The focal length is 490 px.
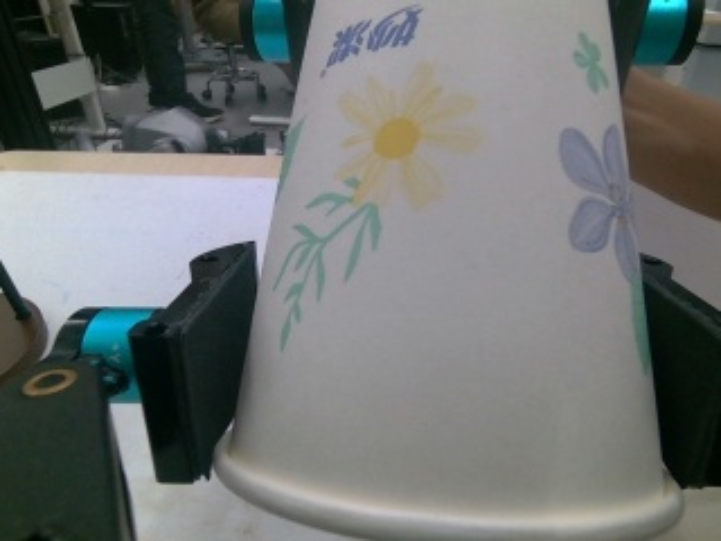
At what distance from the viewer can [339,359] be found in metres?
0.063

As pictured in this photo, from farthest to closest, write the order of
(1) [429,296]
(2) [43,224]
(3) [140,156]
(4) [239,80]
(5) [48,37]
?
(4) [239,80] > (5) [48,37] > (3) [140,156] > (2) [43,224] > (1) [429,296]

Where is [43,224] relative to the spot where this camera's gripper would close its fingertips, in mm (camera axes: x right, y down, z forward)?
(-279, -46, 305)

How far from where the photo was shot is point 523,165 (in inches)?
2.48

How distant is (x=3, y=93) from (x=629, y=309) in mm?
1424

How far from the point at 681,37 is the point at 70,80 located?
2733mm

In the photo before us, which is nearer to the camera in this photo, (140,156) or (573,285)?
(573,285)

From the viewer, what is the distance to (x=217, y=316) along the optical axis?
7.9cm

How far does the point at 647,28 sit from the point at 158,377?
0.115 meters

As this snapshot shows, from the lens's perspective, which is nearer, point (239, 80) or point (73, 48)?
point (73, 48)

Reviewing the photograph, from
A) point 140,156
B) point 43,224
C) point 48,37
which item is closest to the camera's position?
point 43,224

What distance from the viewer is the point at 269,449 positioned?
66 mm

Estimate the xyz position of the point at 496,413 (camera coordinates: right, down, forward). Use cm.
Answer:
(1.6, 1.7, 5.8)

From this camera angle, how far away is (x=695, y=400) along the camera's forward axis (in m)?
0.069

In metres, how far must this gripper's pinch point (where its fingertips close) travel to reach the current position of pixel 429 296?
0.053

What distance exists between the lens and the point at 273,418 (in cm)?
6.7

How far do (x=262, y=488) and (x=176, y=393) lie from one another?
0.79 inches

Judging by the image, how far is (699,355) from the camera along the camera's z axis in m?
0.069

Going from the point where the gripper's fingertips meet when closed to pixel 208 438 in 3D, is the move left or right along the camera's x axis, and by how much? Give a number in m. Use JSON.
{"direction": "left", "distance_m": 0.038}

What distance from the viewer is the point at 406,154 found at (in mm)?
64

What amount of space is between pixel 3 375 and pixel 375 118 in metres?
0.277

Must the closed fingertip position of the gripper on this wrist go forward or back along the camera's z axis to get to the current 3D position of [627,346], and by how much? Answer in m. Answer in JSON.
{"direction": "back", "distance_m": 0.047}

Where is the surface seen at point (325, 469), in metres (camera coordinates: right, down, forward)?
(-0.004, 0.025, 0.060)

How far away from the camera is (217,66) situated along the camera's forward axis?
3430 mm

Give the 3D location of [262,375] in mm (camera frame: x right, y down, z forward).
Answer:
(-14, 15, 71)

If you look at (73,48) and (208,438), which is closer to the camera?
(208,438)

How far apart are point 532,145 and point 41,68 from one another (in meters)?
2.671
